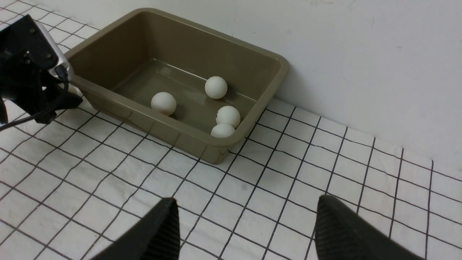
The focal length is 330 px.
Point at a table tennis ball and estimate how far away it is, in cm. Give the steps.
Position in the image: (215, 83)
Opposite edges: (204, 87), (227, 87)
Apparent size = 227 − 204 = 23 px
Physical size ≈ 4.0 cm
Distance = focal length × physical size / apparent size = 330 × 4.0 / 23 = 57.4 cm
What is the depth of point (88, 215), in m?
0.420
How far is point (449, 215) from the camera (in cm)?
47.4
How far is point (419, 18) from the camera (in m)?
0.411
